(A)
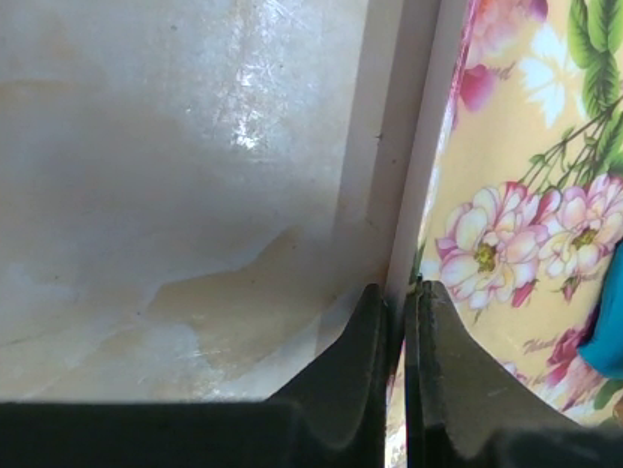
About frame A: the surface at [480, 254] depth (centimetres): 15.9
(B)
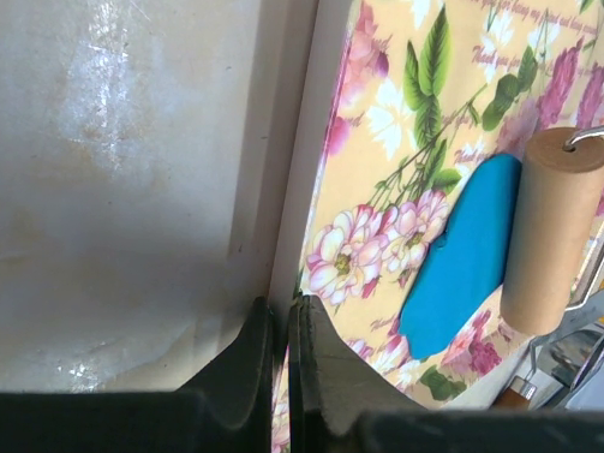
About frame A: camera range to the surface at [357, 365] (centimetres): 9.5
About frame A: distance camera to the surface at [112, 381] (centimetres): 12.6
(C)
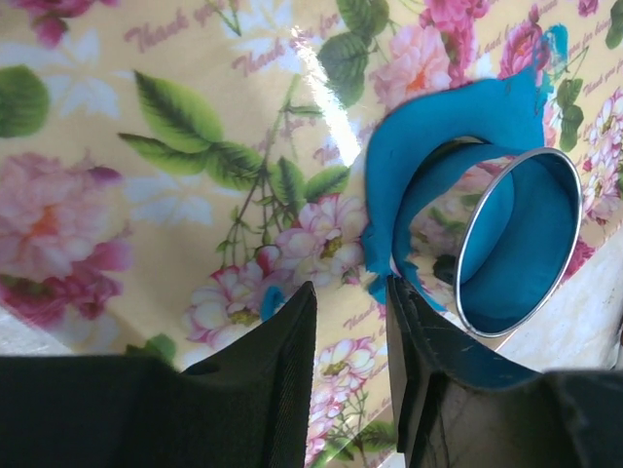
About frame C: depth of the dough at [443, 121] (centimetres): 15.3
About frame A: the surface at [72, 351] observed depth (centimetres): 11.9
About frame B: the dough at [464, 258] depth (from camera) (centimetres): 22.9
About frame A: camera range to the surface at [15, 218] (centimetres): 10.4
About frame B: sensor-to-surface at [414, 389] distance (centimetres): 26.1
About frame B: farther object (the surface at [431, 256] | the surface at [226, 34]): surface at [431, 256]
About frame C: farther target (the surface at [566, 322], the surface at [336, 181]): surface at [566, 322]
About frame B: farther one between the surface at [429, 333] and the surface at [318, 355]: surface at [429, 333]
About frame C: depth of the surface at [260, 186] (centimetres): 13.4
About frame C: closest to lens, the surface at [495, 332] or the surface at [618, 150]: surface at [495, 332]
